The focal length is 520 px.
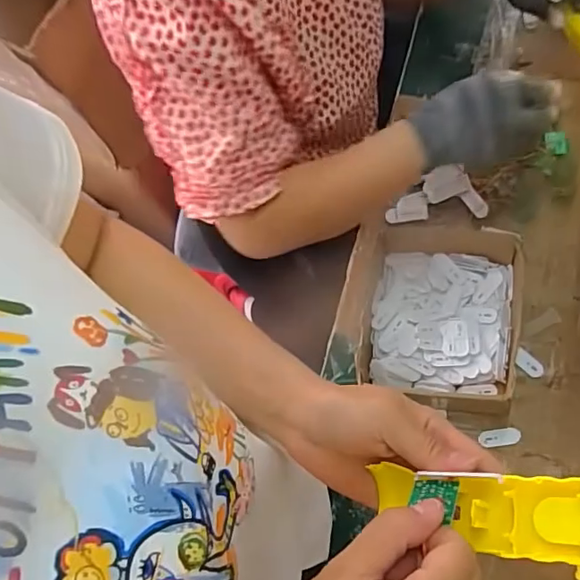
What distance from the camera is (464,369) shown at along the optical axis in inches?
22.80

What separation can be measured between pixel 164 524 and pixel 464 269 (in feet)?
1.679

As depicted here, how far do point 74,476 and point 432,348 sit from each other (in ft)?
1.524

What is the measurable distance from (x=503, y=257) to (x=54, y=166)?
494 mm

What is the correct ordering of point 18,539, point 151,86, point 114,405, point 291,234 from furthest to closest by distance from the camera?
1. point 291,234
2. point 151,86
3. point 114,405
4. point 18,539

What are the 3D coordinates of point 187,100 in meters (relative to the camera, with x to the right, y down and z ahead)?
(-0.085, -0.166, 0.535)

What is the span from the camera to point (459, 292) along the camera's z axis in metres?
0.631

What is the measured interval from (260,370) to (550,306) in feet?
1.473

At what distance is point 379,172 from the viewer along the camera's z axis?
1.765 feet

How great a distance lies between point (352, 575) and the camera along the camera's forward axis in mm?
214

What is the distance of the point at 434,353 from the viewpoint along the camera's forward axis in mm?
595

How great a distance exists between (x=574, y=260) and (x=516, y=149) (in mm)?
213

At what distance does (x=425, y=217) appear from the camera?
0.703m

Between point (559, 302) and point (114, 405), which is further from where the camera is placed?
point (559, 302)

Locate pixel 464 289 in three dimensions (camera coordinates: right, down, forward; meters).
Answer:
(0.223, 0.001, 0.631)

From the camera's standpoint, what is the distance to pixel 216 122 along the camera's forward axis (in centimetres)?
53.1

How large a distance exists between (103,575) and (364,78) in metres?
0.616

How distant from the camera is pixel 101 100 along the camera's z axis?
1.030m

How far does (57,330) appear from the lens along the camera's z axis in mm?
219

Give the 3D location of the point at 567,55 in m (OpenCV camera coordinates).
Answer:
(0.392, -0.323, 0.725)

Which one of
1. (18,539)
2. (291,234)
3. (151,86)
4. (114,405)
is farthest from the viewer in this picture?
(291,234)

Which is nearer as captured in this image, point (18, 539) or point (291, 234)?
point (18, 539)
